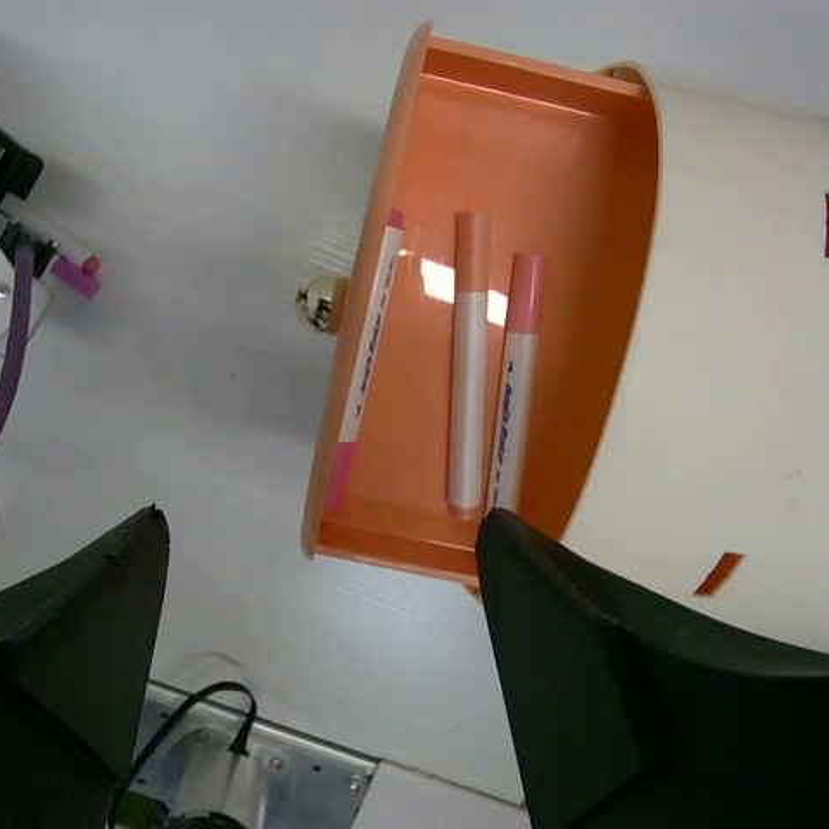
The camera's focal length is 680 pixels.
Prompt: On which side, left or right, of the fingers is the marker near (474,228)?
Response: right

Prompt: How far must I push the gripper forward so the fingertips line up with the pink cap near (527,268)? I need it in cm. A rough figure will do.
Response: 13 cm

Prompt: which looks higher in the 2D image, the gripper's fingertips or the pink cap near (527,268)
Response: the pink cap near (527,268)

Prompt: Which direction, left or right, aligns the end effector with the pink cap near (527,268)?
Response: right

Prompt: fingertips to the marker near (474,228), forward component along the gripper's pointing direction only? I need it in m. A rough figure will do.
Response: 0.14 m

